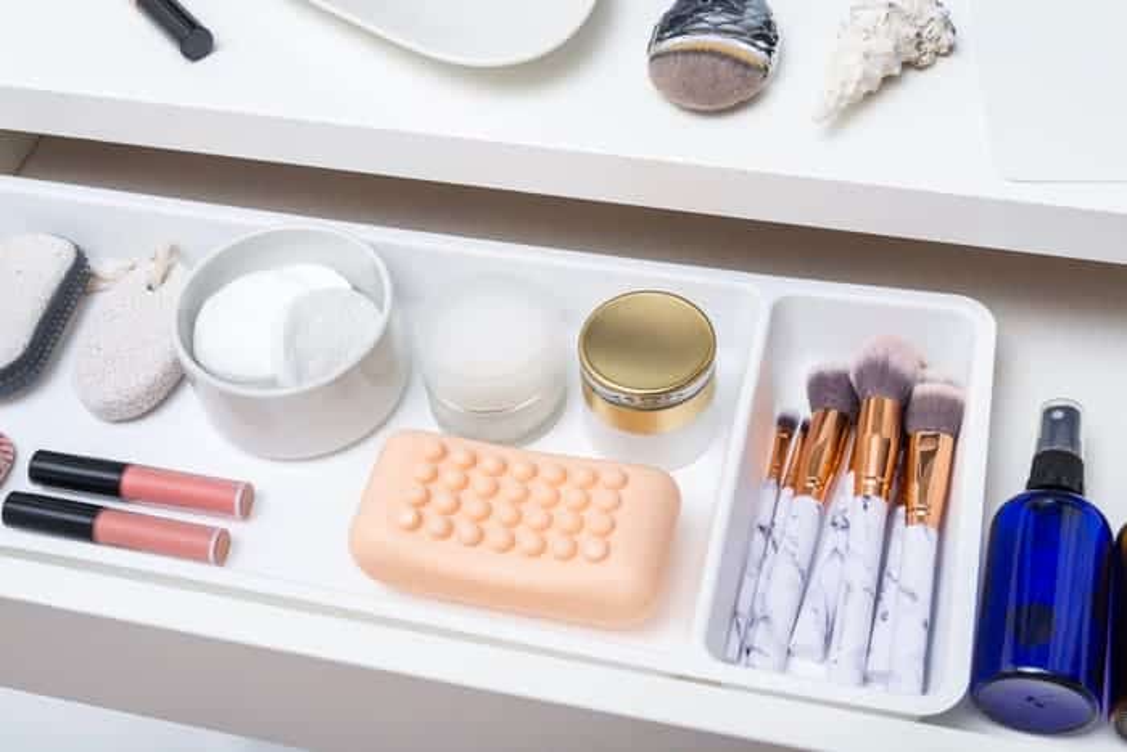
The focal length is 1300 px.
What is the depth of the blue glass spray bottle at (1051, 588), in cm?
49.0
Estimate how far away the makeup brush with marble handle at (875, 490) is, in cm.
56.2
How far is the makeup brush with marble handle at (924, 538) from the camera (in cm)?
55.0
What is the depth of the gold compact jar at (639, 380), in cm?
57.1
